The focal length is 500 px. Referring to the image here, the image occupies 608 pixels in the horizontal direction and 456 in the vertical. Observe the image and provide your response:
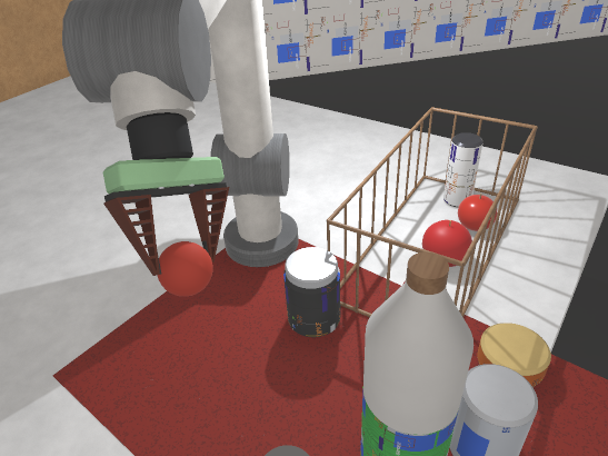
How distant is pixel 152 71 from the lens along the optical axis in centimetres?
44.4

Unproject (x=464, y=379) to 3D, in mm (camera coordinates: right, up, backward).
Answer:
(131, -124, -408)

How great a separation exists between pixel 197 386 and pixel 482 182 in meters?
0.690

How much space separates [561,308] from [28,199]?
1.037 meters

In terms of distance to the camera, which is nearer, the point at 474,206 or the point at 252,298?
the point at 252,298

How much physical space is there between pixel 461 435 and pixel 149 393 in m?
0.393

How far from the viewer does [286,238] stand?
84.6cm

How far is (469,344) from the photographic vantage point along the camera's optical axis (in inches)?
15.70

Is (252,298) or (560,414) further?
(252,298)

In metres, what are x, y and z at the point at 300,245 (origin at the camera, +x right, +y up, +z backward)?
(-0.006, -0.031, -0.885)

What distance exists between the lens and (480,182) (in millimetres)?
1017

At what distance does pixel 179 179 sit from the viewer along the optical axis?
47.3 cm

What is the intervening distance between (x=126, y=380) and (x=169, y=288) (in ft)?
0.917

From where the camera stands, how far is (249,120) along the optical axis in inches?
28.00

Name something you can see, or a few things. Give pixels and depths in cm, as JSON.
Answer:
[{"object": "can", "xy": [516, 350], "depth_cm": 64.0}, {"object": "bottle", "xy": [412, 382], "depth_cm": 38.6}]

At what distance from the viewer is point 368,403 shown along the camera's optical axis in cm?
45.0

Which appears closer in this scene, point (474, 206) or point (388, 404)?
point (388, 404)

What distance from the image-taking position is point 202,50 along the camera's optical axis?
1.635 ft
